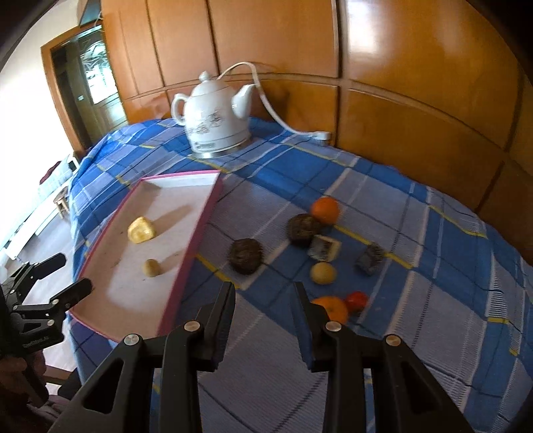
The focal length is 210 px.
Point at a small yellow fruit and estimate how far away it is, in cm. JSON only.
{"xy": [322, 272], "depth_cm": 21.8}
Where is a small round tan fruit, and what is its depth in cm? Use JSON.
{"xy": [150, 266], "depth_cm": 23.3}
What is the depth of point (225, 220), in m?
0.301
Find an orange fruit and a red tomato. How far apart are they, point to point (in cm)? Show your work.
Orange fruit: at (324, 209), depth ≈ 26.5 cm
Red tomato: at (356, 301), depth ≈ 19.0 cm
Difference in the image plane ≈ 10.4 cm
Depth difference = 26.5 - 19.0 = 7.5 cm
Total distance = sqrt(difference in the image plane^2 + depth difference^2) = sqrt(10.4^2 + 7.5^2) = 12.8 cm
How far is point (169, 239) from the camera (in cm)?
28.4
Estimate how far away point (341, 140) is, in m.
0.426
